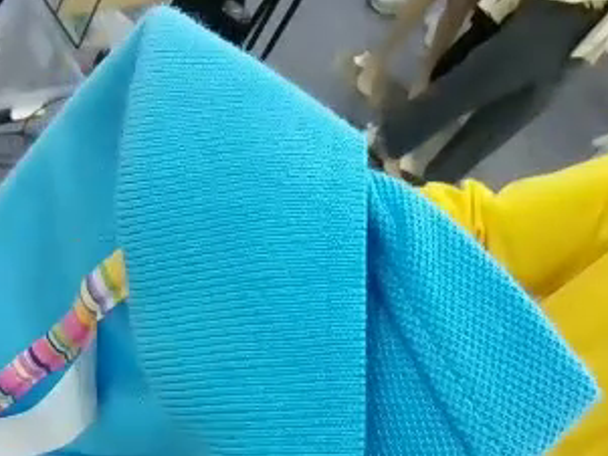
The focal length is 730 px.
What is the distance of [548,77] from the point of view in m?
2.230

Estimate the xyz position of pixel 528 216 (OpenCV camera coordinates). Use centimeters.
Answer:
(21.0, -1.3, 67.2)

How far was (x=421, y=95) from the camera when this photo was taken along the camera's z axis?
2.481 m

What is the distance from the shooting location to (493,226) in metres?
0.680

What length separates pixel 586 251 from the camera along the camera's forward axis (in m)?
0.654

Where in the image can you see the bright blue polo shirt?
[269, 307]

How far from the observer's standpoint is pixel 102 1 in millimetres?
2127

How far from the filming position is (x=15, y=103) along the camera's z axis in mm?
1876

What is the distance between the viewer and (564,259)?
2.173 ft

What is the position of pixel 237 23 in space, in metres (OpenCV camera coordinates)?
(-0.129, -0.389, 1.359)

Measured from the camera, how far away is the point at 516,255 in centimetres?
67.3
